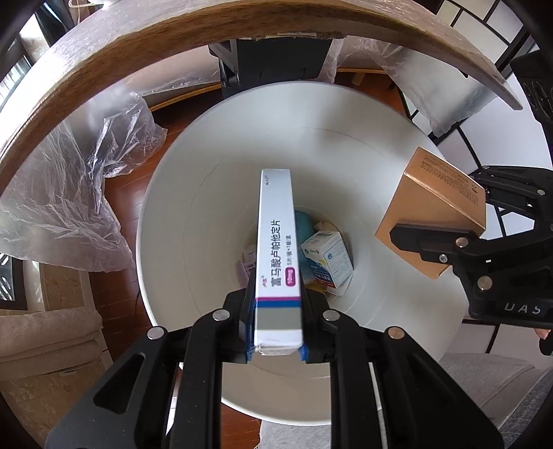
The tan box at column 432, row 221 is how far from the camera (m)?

About 0.093 meters

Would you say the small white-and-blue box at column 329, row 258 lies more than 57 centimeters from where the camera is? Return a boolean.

False

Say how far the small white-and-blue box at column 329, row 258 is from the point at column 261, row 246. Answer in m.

About 0.221 meters

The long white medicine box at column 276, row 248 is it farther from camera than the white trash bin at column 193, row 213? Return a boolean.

False

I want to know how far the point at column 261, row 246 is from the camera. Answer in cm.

About 8.5 centimeters

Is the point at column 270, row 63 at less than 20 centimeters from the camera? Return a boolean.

True

